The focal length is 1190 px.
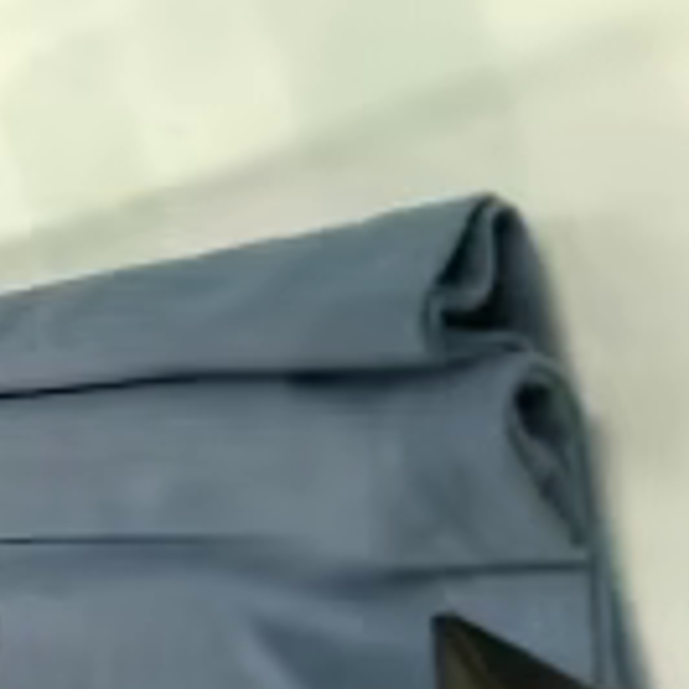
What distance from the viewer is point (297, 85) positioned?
0.212 metres

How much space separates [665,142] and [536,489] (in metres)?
0.059

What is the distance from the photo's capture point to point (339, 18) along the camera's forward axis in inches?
7.96

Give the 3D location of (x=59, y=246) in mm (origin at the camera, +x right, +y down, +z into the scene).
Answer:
(-64, -23, 266)

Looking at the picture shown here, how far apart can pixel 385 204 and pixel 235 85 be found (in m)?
0.038

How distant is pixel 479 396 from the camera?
0.201 m

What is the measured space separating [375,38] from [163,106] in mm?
52

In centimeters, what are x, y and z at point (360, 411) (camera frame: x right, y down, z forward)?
(0.3, 1.2, 21.6)

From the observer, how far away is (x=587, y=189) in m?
0.186

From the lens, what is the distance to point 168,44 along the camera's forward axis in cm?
22.6

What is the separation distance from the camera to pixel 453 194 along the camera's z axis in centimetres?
20.0

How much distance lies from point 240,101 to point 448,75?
0.145ft

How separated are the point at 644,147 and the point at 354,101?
5.1 centimetres

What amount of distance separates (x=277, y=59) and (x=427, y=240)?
4.5 centimetres

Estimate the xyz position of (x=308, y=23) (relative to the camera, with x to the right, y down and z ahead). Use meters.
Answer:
(-0.006, -0.054, 0.206)

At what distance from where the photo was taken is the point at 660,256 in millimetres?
183

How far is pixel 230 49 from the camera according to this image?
218 mm

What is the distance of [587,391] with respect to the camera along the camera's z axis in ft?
0.649
